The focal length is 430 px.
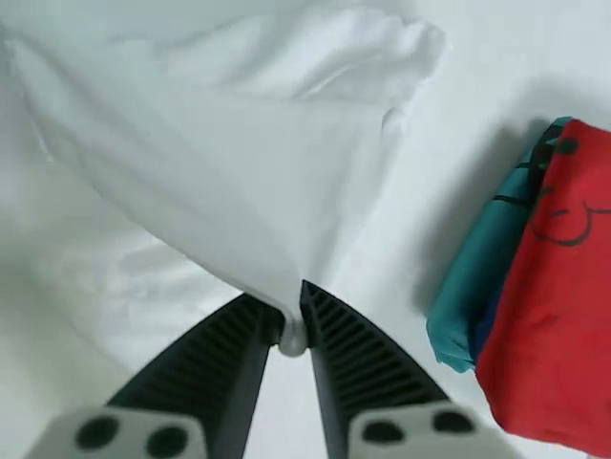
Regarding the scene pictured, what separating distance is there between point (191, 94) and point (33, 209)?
104mm

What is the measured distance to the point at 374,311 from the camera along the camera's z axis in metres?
0.248

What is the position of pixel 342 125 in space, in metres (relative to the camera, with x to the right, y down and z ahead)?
(0.014, -0.052, 0.214)

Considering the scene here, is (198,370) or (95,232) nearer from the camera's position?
(198,370)

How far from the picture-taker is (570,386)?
0.185m

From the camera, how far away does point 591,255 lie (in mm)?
187

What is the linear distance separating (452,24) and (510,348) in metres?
0.155

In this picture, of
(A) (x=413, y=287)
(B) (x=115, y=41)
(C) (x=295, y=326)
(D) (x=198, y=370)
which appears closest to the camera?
(D) (x=198, y=370)

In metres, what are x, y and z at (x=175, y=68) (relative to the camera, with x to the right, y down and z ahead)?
(-0.066, -0.076, 0.203)

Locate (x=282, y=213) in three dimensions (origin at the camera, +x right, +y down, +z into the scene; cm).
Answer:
(-1.7, -0.8, 22.5)

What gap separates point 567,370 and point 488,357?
0.104 ft

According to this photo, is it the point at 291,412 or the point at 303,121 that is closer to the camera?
the point at 303,121

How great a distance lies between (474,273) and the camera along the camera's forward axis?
224 mm

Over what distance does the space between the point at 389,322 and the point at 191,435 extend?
7.50 inches

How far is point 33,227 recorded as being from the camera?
22.7cm

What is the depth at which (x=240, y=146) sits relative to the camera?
213mm

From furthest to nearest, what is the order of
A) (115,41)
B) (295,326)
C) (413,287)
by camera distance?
(413,287)
(115,41)
(295,326)

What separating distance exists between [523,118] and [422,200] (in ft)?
0.217

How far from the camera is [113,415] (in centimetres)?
7.5

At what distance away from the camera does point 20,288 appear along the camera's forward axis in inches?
9.26

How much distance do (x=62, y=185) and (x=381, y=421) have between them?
0.692ft

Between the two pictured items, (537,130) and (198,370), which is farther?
(537,130)

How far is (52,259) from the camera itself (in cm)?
23.2
